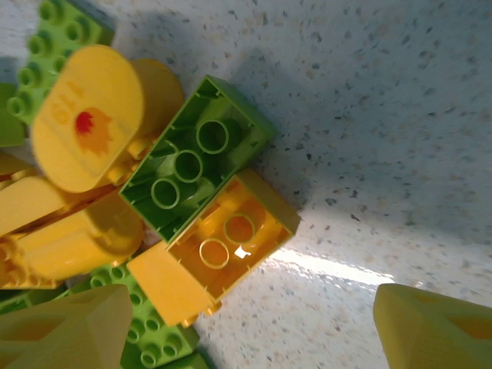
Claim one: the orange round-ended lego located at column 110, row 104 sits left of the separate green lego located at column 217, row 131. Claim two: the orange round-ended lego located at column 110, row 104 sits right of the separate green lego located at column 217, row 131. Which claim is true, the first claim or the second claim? the first claim
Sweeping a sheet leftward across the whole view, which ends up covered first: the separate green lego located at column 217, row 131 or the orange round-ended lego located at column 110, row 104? the separate green lego
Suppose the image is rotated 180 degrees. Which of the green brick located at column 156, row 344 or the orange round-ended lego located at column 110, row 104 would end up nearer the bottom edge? the orange round-ended lego
